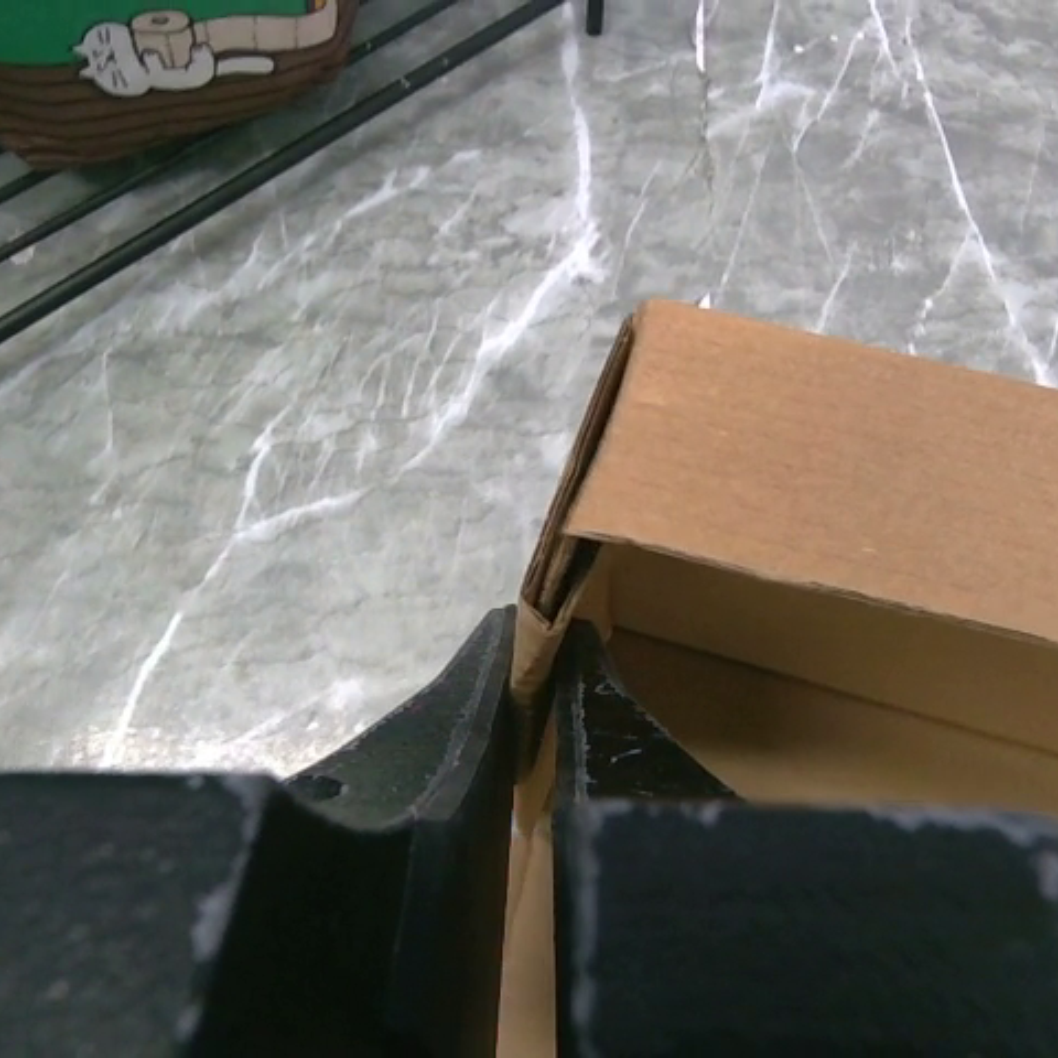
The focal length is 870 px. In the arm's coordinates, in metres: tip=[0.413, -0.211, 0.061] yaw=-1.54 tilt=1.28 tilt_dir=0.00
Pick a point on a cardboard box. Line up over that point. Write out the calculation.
Cardboard box: at (880, 574)
Going straight down, the gripper lands at: (542, 637)
Error right in the image ~ 0.040 m
Error up in the image ~ -0.003 m
Image right, in the arm's axes = (cos(yaw), sin(yaw)) = (cos(-1.54), sin(-1.54)) = (0.031, -1.000)
Image up, in the arm's axes = (-sin(yaw), cos(yaw)) = (1.000, 0.031)
Move = error right * image right + error up * image up = 0.040 * (0.031, -1.000) + (-0.003) * (1.000, 0.031) = (-0.002, -0.040) m
New position = tip + move = (0.413, -0.211) + (-0.002, -0.040) = (0.411, -0.251) m
Distance to move = sqrt((-0.002)**2 + (-0.040)**2) = 0.040 m
Already lined up (within 0.02 m)? 0.040 >= 0.02, so no
